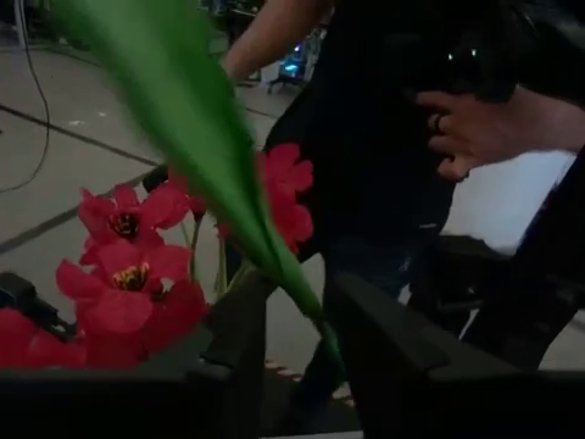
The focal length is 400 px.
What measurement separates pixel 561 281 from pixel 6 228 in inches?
90.38

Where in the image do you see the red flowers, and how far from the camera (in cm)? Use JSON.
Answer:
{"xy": [132, 274], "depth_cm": 11.6}

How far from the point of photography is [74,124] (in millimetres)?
3071

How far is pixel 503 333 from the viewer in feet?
0.646

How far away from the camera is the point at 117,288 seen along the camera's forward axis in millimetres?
112

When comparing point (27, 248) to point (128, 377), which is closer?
point (128, 377)

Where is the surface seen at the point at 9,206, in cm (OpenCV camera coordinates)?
(-152.7, -6.9, 202.0)

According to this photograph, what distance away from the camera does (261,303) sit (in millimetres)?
85

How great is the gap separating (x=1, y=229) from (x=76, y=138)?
1.246m

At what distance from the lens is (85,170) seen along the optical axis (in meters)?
2.521

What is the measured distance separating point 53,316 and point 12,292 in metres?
0.050

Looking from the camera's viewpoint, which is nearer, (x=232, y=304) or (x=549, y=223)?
(x=232, y=304)

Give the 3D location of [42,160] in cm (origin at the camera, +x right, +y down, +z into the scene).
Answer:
(-166.1, -39.2, 250.6)

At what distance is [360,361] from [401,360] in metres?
0.021

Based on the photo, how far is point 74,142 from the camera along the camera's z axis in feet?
9.280

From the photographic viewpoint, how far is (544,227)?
0.179 meters

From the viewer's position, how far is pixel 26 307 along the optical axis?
0.422 meters

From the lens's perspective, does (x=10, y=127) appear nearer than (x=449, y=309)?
No
